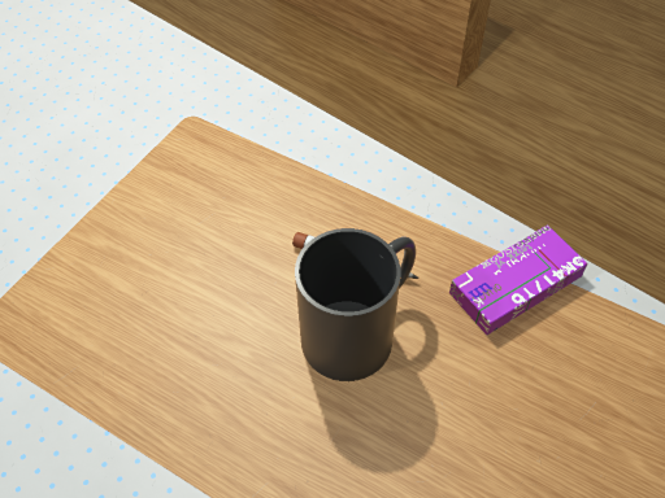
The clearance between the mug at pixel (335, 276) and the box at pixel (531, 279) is 0.040 meters.
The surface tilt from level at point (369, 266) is 90 degrees.
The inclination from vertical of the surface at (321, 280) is 0 degrees.
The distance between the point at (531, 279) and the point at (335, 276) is 0.170 meters.
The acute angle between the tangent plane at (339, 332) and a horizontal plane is 90 degrees.
